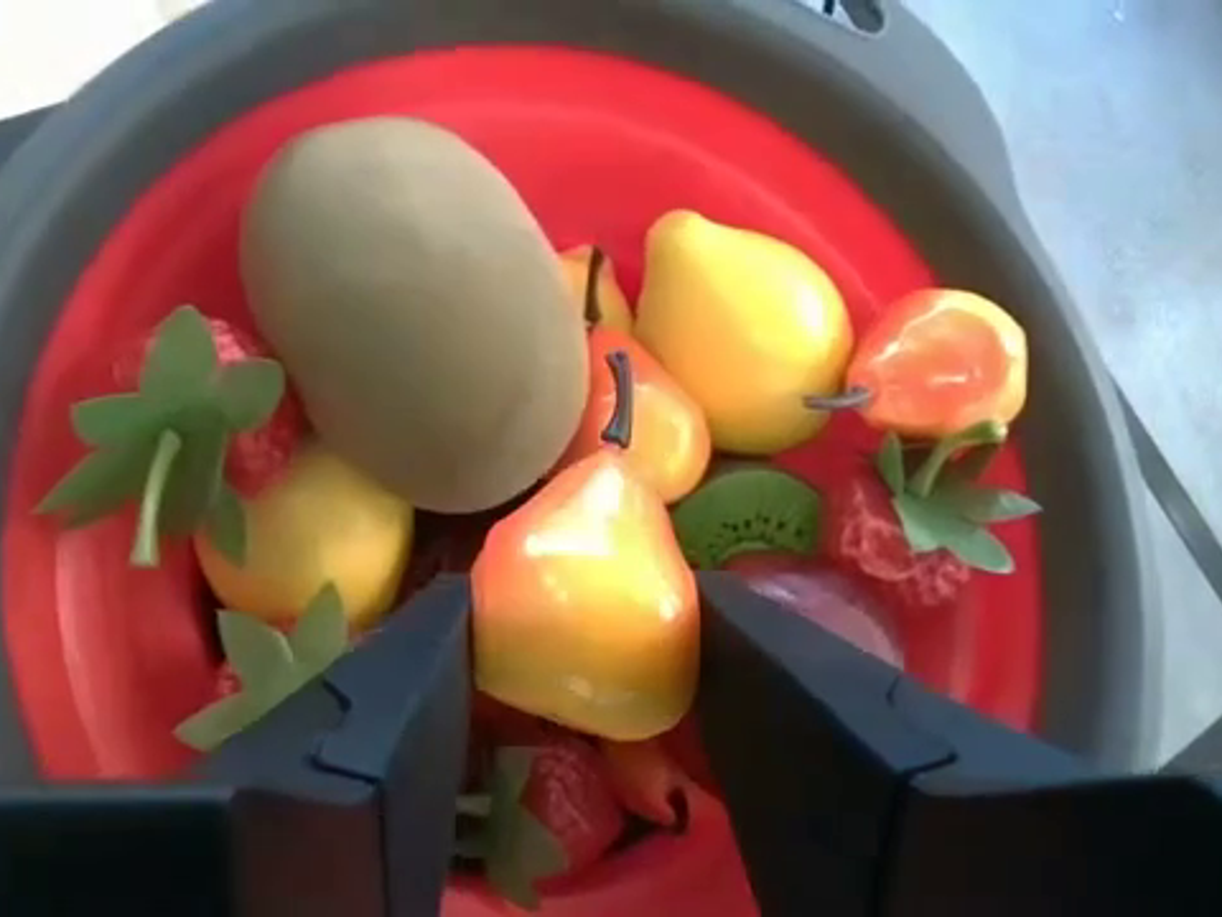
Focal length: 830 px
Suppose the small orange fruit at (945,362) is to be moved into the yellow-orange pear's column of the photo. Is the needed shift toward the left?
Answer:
yes
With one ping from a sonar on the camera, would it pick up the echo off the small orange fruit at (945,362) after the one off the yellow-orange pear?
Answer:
yes
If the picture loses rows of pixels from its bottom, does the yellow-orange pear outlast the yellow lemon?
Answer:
no
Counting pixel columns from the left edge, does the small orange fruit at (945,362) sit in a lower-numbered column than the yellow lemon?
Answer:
no
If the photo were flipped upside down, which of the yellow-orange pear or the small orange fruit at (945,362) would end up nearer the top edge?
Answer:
the yellow-orange pear
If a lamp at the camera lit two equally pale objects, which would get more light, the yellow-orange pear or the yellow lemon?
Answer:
the yellow-orange pear
